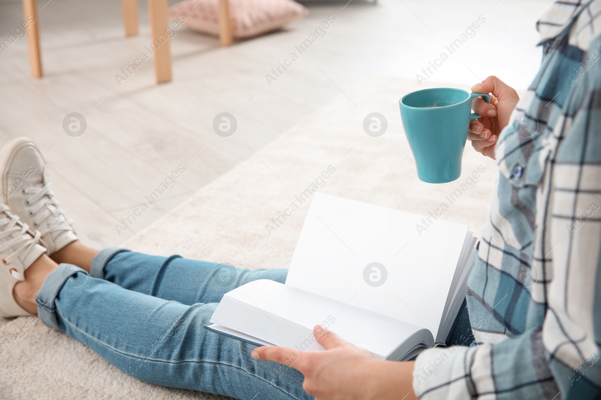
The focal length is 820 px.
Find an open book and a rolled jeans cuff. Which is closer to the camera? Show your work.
Open book: at (359, 283), depth ≈ 89.4 cm
Rolled jeans cuff: at (54, 289), depth ≈ 104.0 cm
Comparison: 89.4 < 104.0
Closer: open book
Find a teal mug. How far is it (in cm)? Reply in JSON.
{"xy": [438, 129], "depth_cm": 85.8}
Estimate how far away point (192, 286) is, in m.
1.049
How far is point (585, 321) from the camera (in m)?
0.654
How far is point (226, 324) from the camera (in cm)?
86.8
